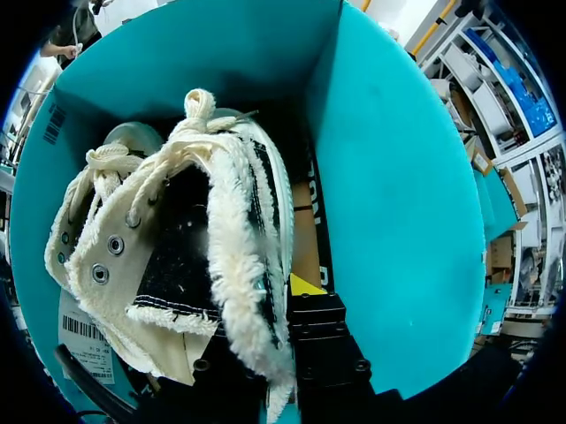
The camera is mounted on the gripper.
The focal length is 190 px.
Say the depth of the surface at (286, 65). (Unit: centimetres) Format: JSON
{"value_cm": 14.4}
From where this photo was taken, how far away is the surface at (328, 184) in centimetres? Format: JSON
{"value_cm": 15.2}
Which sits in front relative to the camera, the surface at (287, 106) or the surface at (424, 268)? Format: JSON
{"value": "surface at (424, 268)"}
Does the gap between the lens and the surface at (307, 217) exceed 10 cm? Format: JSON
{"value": true}
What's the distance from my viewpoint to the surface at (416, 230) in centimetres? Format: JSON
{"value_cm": 7.4}
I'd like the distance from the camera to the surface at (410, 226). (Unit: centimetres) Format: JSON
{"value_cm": 7.7}
